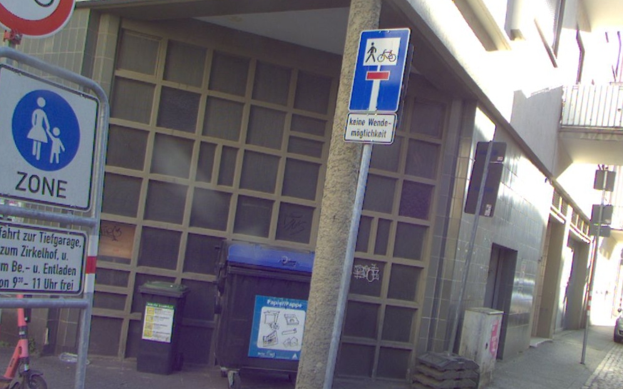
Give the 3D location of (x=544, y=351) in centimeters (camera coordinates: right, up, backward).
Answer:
(508, -329, -1314)

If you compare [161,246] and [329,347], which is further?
[161,246]

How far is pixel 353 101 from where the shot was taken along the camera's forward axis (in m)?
4.83

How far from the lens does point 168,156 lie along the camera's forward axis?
6983 millimetres

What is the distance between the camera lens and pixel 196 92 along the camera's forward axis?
23.2 feet

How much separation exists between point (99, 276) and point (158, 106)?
3.95 m

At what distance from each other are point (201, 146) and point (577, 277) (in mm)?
18339

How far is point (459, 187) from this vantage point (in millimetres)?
7866

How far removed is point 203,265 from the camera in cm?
705

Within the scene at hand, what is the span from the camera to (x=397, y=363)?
25.0ft

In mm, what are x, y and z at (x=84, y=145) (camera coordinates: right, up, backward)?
(-1157, 236, -3206)

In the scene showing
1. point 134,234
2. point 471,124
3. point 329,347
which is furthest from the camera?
point 471,124

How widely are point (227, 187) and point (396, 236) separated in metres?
2.15

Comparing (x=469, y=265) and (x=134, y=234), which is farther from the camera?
(x=469, y=265)

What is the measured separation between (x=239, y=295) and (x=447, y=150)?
339cm

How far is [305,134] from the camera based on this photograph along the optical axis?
7.39 metres

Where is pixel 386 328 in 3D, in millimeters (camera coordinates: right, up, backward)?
(934, -1606, -7574)

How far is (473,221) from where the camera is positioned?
823 centimetres

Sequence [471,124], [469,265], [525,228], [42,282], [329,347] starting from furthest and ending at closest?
[525,228] > [471,124] > [469,265] > [329,347] > [42,282]

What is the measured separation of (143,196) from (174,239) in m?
0.57

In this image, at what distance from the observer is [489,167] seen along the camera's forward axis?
24.4 feet

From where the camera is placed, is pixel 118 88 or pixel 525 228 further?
pixel 525 228

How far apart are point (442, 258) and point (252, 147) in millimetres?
2727
